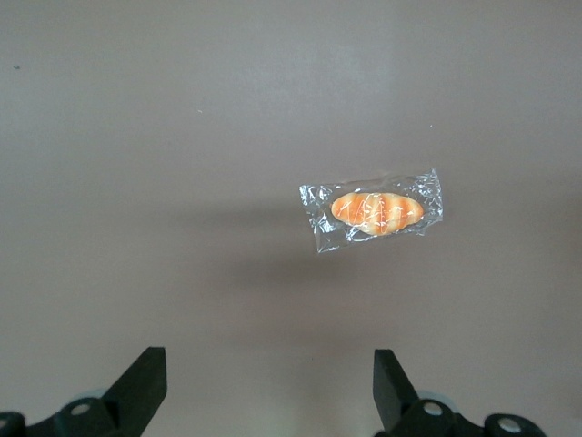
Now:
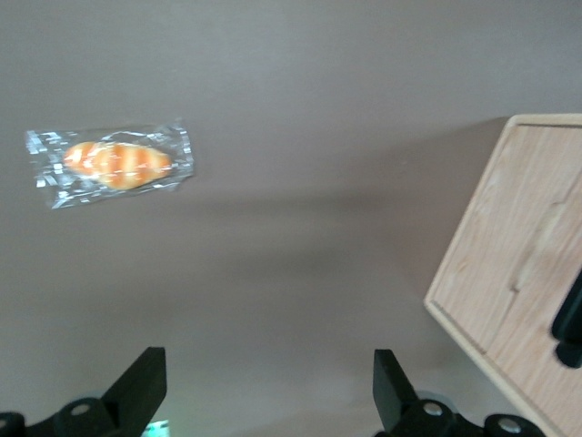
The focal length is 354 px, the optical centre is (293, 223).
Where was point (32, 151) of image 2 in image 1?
[304, 203]
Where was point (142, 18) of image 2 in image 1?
[408, 83]
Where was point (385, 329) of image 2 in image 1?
out of view
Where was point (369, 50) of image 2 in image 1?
out of view
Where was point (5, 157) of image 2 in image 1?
[281, 208]
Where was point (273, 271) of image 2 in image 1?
[502, 310]
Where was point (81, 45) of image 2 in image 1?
[354, 110]
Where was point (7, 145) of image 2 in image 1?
[284, 198]
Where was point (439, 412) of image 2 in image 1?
on the gripper
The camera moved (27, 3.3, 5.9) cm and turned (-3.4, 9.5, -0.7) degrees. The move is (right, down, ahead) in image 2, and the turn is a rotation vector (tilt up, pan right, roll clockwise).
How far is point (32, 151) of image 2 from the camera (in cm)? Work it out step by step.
Same point in image 1: (304, 203)
Lens distortion: small
Corrected for the turn = (304, 203) rotated by (3.4, -9.5, 0.7) degrees = (245, 181)
Disparity in x = 245 - 32 = 213 px
Pixels from centre = 245 - 293 = -48 px
Depth = (focal length * move right - pixels from centre * move ahead) / disparity = (354 * 27 - (-48) * 5.9) / 213 = (9558 - (-283.2)) / 213 = 9841.2 / 213 = 46.2 cm
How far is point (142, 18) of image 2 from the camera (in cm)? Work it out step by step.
Same point in image 1: (408, 83)
Lens distortion: small
Corrected for the turn = (408, 83) rotated by (3.4, -9.5, 0.7) degrees = (350, 65)
Disparity in x = 350 - 142 = 208 px
Pixels from centre = 350 - 293 = 57 px
Depth = (focal length * move right - pixels from centre * move ahead) / disparity = (354 * 27 - 57 * 5.9) / 208 = (9558 - 336.3) / 208 = 9221.7 / 208 = 44.3 cm
